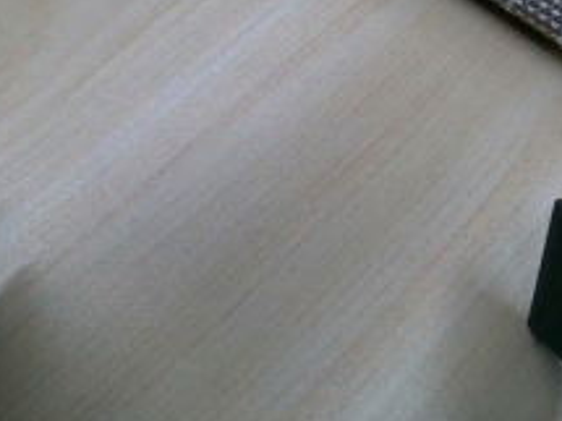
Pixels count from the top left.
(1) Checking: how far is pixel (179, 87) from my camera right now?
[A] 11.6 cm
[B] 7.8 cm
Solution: A
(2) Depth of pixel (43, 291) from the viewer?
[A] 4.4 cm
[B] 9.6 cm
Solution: B
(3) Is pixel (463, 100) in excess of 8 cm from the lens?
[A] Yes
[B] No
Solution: A
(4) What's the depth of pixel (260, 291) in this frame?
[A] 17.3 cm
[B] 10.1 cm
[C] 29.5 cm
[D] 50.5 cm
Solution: B
